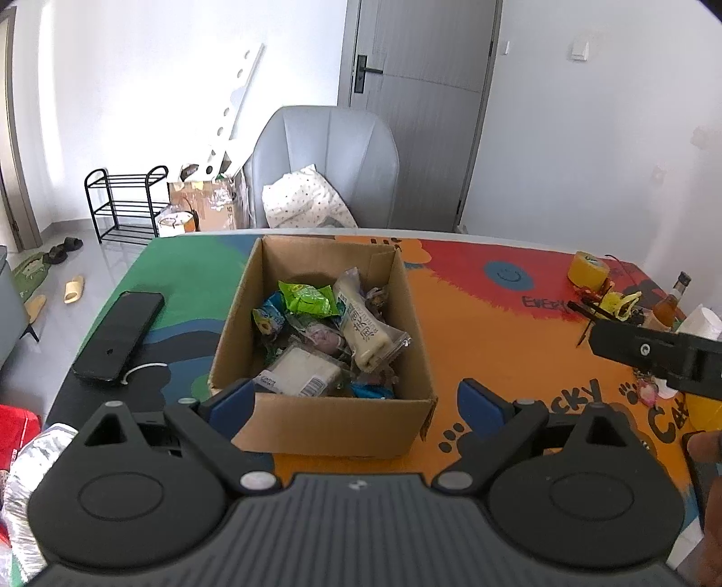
[request] which is nearer, point (373, 309) or point (143, 73)
[reply] point (373, 309)
[request] Point (588, 359) or point (404, 105), which one's closer?
[reply] point (588, 359)
[request] Need depth of point (211, 267) from the camera.
[reply] 48.3 cm
[request] Which one's further back, point (513, 140) or point (597, 399)?
[reply] point (513, 140)
[request] How far do you reckon point (211, 267) is from point (588, 359)?
[reply] 58.0 cm
